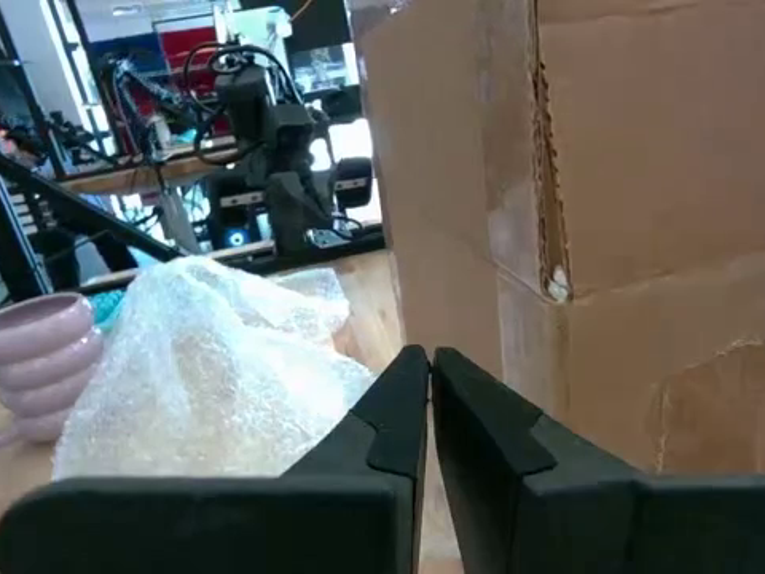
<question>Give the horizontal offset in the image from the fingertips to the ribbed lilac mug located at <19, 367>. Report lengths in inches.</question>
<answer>Left by 11.7 inches</answer>
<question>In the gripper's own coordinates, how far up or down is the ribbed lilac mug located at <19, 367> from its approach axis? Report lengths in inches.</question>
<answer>Down by 5.4 inches</answer>
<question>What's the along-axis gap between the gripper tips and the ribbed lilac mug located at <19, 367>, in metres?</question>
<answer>0.248 metres</answer>
